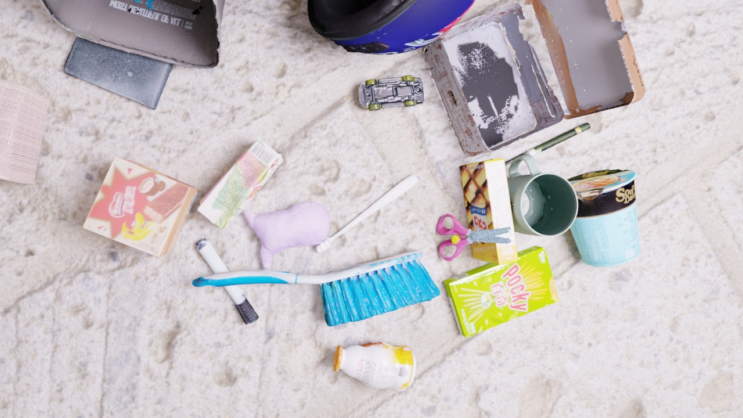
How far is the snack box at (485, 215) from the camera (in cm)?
73.7
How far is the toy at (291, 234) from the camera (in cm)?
71.2
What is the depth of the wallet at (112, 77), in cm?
67.9
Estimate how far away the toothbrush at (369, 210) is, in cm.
74.2
